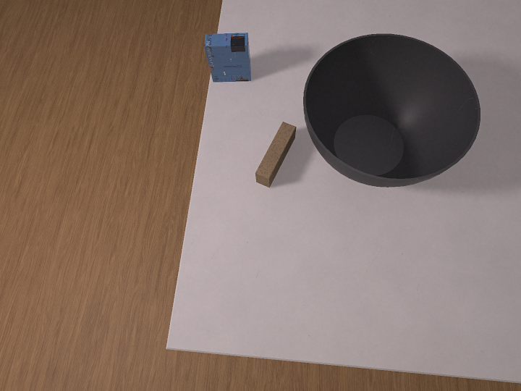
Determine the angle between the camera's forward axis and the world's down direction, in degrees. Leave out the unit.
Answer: 21
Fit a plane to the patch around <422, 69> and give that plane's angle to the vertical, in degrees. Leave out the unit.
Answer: 19
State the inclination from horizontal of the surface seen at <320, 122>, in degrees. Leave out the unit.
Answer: 59
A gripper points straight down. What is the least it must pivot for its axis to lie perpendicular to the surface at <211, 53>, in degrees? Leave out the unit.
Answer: 90
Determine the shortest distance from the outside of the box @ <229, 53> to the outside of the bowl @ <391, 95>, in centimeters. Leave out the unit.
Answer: 11.2
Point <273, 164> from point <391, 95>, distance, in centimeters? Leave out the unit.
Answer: 20.6
